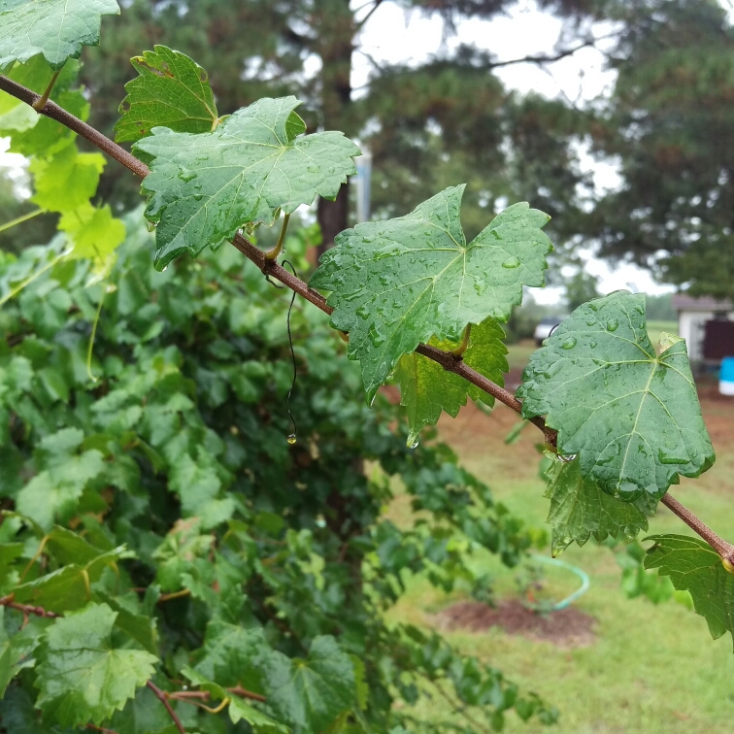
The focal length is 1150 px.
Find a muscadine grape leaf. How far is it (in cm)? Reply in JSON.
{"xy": [426, 278], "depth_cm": 34.9}
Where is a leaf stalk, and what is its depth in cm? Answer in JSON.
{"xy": [280, 240], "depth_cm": 35.4}
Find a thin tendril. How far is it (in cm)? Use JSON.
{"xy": [292, 355], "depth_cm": 36.8}
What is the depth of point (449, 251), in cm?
35.2
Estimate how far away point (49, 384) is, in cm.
54.3
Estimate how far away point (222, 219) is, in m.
0.344
